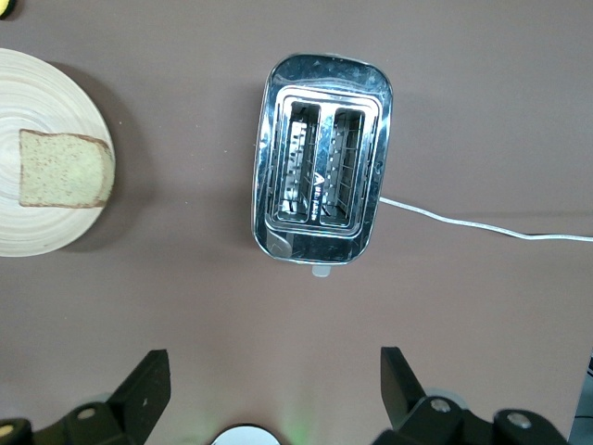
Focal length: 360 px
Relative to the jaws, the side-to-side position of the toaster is 42 mm right.
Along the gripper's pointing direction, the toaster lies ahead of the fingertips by 275 mm.
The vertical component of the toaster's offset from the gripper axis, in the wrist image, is 107 mm up.
